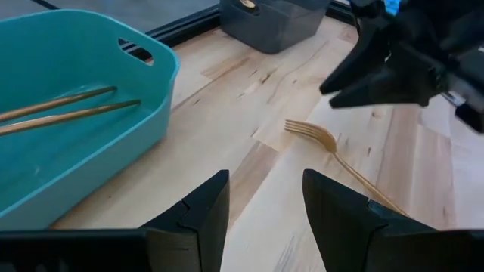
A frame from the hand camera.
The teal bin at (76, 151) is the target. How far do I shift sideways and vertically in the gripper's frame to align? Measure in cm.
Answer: left 16.0; down 2.9
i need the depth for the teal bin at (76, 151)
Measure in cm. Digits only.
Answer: 21.5
